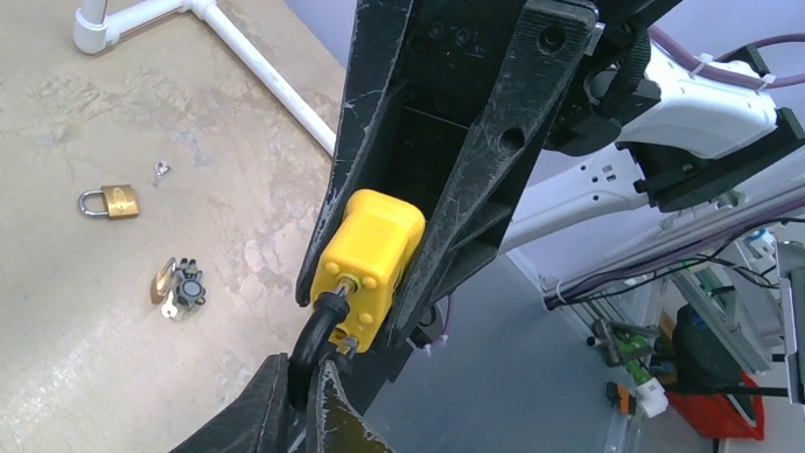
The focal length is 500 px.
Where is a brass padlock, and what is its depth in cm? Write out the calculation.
Location: (119, 195)
Edge pixels: (78, 205), (135, 200)
Apparent span = sqrt((135 - 78)^2 + (205 - 200)^2) = 57 px
True span ≈ 5.8 cm
Depth = focal length * true span / apparent span = 500 * 5.8 / 57 = 50.9 cm
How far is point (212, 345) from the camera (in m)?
0.551
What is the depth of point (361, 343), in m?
0.171
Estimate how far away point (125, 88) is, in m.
0.607
